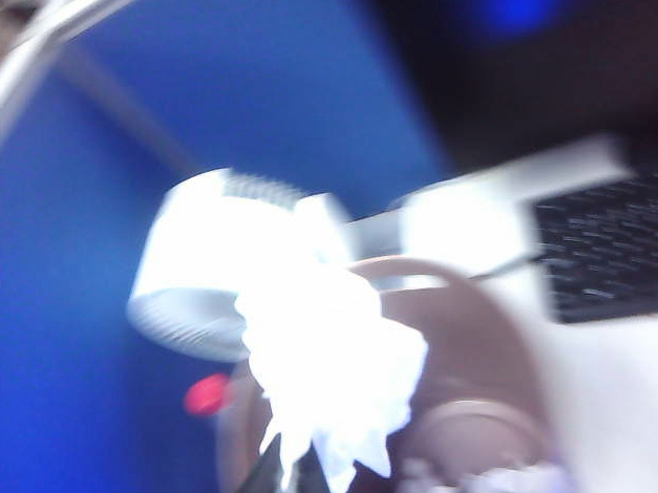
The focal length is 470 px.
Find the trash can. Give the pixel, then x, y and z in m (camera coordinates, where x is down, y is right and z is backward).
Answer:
(497, 350), at (0.080, 0.129, -0.363)

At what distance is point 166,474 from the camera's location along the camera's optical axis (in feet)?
1.70

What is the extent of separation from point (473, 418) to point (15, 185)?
0.49m

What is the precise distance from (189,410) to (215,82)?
0.39 metres

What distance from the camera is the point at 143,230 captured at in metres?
0.59

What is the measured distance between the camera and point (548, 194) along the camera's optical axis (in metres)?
0.58

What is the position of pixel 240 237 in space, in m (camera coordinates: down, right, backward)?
(-0.009, -0.088, -0.475)

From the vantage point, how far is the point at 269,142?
0.65m

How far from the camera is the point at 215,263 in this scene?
0.46 m

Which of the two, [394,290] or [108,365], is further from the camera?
[108,365]

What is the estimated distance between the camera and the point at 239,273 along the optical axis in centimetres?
45.8

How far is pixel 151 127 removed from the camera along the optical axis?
2.117 ft

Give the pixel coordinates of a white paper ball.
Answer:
[330, 363]

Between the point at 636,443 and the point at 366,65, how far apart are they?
0.46 m

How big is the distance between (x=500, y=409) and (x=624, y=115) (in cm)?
28.6

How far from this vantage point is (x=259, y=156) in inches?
26.71

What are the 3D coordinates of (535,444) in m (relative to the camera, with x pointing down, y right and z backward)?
(0.177, 0.185, -0.424)

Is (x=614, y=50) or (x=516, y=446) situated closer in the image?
(x=614, y=50)

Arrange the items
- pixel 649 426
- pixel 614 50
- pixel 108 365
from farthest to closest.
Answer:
pixel 108 365, pixel 649 426, pixel 614 50
